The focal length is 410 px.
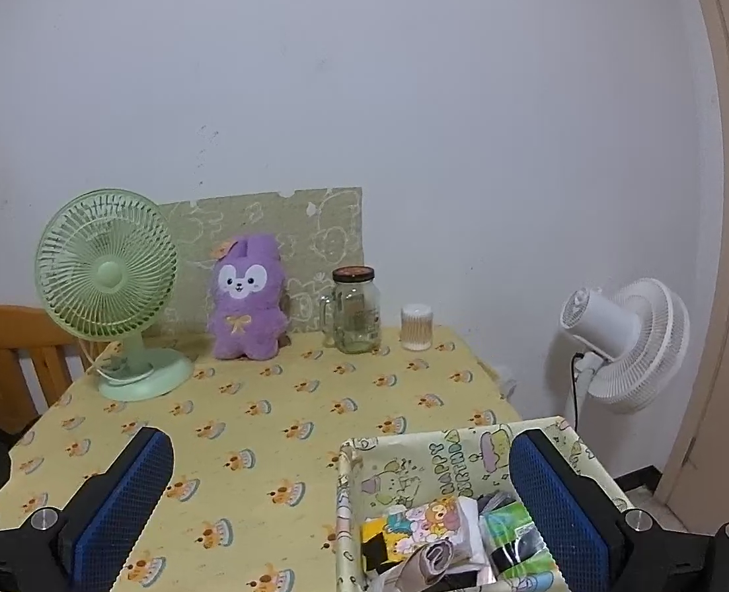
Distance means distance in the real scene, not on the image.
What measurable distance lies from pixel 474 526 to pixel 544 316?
28.10 inches

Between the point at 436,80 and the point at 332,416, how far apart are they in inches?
24.99

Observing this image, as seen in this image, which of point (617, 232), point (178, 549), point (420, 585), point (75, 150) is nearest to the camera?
point (420, 585)

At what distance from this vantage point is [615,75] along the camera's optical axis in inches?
28.81

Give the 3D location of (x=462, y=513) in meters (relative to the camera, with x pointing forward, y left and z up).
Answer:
(0.247, -0.070, -0.149)

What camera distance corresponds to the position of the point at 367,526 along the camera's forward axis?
0.26 meters

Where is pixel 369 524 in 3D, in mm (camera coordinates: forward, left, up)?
(266, -6, -167)

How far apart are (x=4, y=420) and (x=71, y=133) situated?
772mm

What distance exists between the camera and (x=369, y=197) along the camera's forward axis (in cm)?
75.6

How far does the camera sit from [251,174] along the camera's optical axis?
2.348ft

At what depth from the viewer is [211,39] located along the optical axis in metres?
0.63

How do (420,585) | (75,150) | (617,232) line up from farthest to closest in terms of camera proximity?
1. (617,232)
2. (75,150)
3. (420,585)

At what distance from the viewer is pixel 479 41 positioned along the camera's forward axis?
0.69m

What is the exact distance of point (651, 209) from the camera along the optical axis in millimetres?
831

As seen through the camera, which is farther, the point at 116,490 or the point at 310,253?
the point at 310,253

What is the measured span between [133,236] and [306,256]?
1.151ft

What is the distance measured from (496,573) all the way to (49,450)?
21.59 inches

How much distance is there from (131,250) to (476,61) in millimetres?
713

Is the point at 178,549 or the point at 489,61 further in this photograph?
the point at 489,61

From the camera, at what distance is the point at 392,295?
0.81m

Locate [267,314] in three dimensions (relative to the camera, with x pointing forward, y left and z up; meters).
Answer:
(0.685, 0.166, -0.032)

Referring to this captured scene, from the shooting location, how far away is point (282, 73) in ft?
2.19
